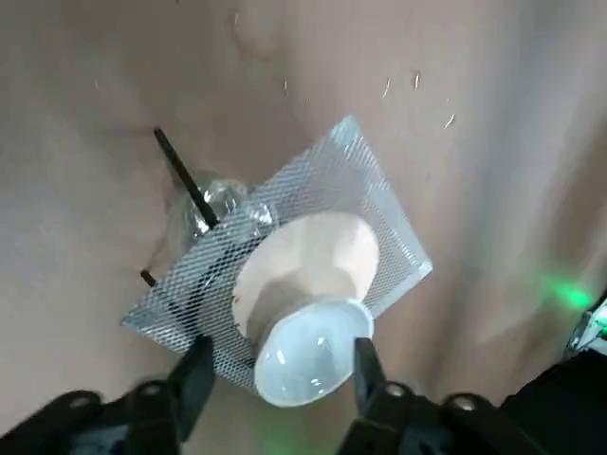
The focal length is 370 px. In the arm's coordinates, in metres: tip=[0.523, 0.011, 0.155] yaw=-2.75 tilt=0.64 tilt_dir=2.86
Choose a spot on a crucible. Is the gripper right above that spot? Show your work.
Crucible: pixel (309, 326)
Going straight down, the gripper lands at: (277, 340)
Error right in the image ≈ 0.015 m
Error up in the image ≈ 0.002 m
Image right, in the arm's axes = (cos(yaw), sin(yaw)) = (cos(-2.75), sin(-2.75)) = (-0.924, -0.382)
Image up, in the arm's axes = (-sin(yaw), cos(yaw)) = (0.382, -0.924)
Move = error right × image right + error up × image up = 0.015 × (-0.924, -0.382) + 0.002 × (0.382, -0.924) = (-0.013, -0.008) m
Goal = tip + move = (0.523, 0.011) + (-0.013, -0.008) = (0.510, 0.003) m
Distance to move = √((-0.013)² + (-0.008)²) = 0.015 m
Lined up (within 0.02 m)? 0.015 < 0.02, so yes
